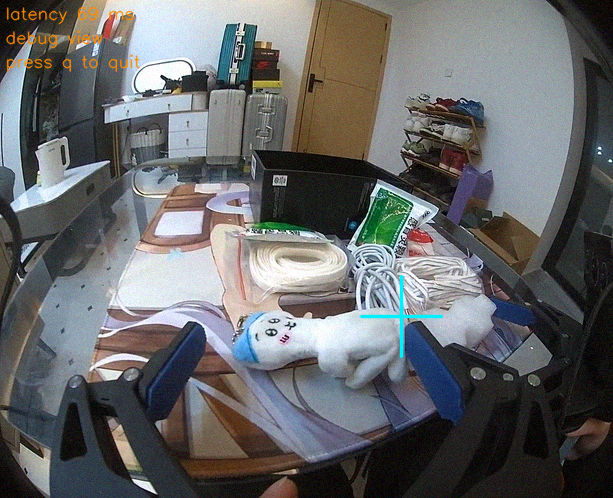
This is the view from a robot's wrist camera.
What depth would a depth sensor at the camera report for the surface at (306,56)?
1766 mm

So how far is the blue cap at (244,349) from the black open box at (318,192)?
160 mm

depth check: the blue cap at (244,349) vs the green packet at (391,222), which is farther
The green packet

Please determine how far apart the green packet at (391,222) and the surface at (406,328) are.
138 mm

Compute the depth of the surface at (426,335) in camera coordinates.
91 mm

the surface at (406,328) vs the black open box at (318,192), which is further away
The black open box at (318,192)

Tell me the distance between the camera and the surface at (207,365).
114 mm

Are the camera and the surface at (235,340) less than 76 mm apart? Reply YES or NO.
NO

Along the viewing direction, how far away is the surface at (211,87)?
1477 mm

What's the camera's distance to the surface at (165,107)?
1367 mm

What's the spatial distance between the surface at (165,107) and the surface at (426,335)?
2124 mm

